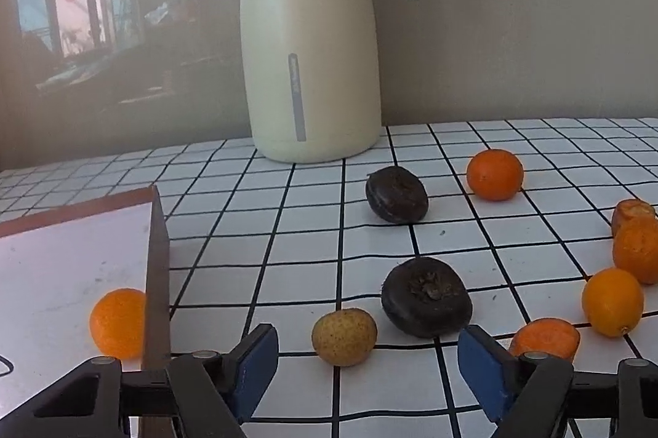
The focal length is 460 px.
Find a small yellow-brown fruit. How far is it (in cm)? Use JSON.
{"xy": [345, 337], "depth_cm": 18.8}
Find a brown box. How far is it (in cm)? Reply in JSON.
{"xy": [0, 266], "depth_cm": 25.1}
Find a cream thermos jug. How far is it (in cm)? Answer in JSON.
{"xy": [311, 45], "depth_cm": 37.3}
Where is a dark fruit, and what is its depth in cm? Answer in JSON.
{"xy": [426, 297], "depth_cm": 20.6}
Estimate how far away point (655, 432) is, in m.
0.061
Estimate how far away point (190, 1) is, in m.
0.474
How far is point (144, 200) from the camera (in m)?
0.281
